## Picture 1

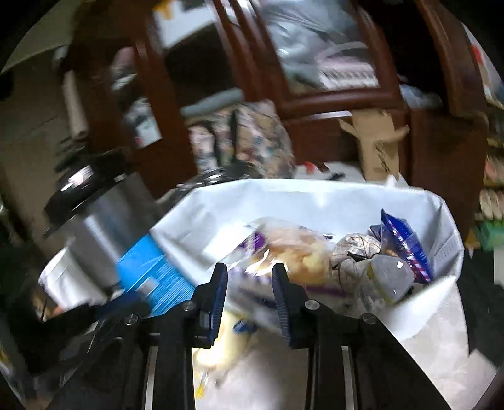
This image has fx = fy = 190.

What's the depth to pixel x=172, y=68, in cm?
It's about 50 cm away.
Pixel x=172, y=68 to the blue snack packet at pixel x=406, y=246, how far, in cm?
About 80 cm, straight-line.
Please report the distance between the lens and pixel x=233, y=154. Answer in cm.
Approximately 49 cm.
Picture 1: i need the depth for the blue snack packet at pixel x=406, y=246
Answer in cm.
About 12 cm from the camera.
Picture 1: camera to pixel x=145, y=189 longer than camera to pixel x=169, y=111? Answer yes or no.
No
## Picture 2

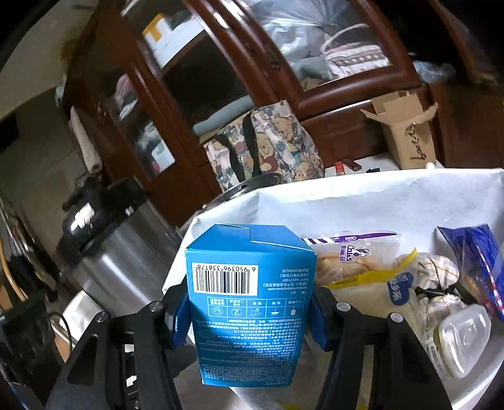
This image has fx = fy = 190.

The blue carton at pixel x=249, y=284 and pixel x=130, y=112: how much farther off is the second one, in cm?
Pixel x=130, y=112 sits 63 cm further back.
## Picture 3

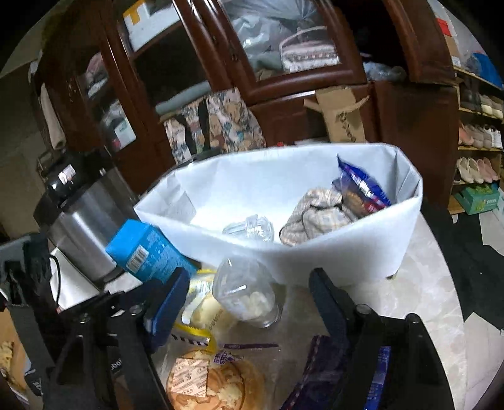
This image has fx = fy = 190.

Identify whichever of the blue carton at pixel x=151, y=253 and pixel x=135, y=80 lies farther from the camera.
Pixel x=135, y=80 is farther.
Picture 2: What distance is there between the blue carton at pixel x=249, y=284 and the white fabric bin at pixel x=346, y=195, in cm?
14 cm
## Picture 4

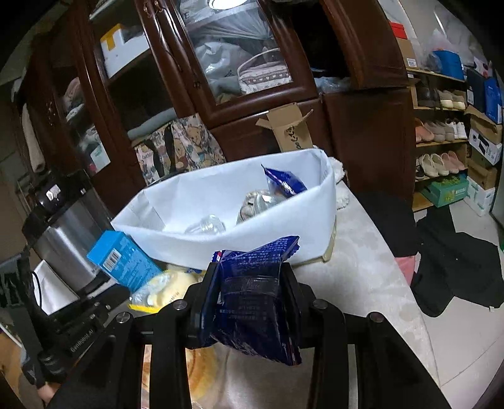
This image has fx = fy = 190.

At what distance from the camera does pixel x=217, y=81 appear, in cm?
Looks like 53 cm.
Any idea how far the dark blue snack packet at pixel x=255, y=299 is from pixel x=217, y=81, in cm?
Around 69 cm.
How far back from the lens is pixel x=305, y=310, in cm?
It's 7 cm away.
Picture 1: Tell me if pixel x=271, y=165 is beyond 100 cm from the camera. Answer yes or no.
No
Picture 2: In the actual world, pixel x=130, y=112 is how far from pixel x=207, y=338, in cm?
My estimate is 103 cm.
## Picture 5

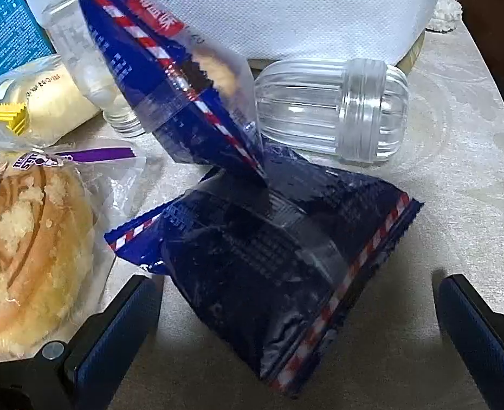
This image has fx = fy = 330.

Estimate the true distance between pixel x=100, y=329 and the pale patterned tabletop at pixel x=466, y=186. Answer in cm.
roughly 15 cm
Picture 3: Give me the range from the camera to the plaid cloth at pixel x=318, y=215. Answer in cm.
Approximately 17 cm.
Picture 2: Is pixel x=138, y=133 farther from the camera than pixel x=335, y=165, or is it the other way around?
pixel x=138, y=133
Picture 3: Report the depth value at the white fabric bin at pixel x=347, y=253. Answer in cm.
About 11 cm.
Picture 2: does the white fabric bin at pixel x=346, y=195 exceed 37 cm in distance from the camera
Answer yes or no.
No
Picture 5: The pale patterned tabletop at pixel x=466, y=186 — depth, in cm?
Close to 13 cm.
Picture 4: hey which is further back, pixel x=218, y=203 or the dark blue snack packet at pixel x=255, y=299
Pixel x=218, y=203 sits farther back.
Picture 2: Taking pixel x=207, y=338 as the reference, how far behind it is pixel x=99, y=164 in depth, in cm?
84 cm.
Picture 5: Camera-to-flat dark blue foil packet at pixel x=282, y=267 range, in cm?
Maybe 8 cm.
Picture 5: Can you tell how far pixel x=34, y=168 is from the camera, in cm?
Depth: 11 cm.
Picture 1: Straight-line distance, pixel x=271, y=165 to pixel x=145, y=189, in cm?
roughly 28 cm
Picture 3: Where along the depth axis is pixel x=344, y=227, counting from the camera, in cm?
Its depth is about 11 cm.
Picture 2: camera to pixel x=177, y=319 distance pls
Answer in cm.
Roughly 7 cm from the viewpoint.
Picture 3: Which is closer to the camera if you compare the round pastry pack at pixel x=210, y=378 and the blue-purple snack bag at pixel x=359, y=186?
Should be the round pastry pack.
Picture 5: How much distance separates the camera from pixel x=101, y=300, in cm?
Pixel x=101, y=300 sits about 12 cm away.
